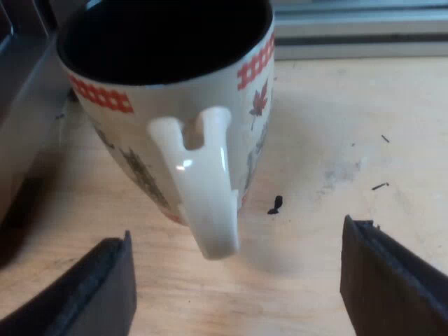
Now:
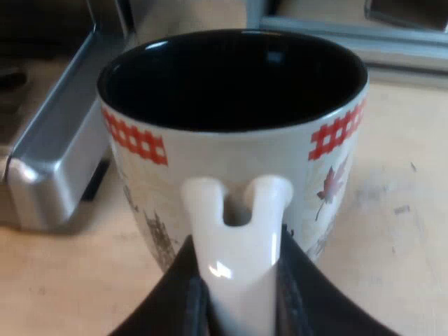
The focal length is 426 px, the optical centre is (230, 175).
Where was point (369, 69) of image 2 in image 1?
[322, 46]
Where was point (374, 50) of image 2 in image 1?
[323, 24]
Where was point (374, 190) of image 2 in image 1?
[345, 168]
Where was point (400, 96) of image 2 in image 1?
[358, 69]
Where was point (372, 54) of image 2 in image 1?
[322, 28]
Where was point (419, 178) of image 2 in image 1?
[392, 148]
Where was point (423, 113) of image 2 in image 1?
[386, 83]
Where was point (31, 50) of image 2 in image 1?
out of view
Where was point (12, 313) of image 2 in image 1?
out of view
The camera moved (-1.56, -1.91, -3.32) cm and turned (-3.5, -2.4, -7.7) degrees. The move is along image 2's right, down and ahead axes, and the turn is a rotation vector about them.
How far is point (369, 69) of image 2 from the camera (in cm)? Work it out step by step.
Same point in image 1: (322, 46)
Lens distortion: small
Without the rotation = (322, 46) rotated by (3.5, 2.4, 7.7) degrees = (362, 31)
Shift in y = 31 − 69 = -38 px
Pixels from centre = 31 − 175 = -144 px
Depth = (focal length × move down − pixels from centre × move ahead) / shift = (426 × (-1.91) − (-144) × (-3.32)) / (-38) = (-813.66 − 478.08) / (-38) = -1291.74 / (-38) = 34.0 cm
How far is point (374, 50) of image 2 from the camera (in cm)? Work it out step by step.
Same point in image 1: (323, 24)
Lens distortion: small
Without the rotation = (323, 24) rotated by (3.5, 2.4, 7.7) degrees = (366, 8)
Shift in y = 8 − 50 = -42 px
Pixels from centre = 8 − 175 = -167 px
Depth = (focal length × move down − pixels from centre × move ahead) / shift = (426 × (-1.91) − (-167) × (-3.32)) / (-42) = (-813.66 − 554.44) / (-42) = -1368.1 / (-42) = 32.6 cm
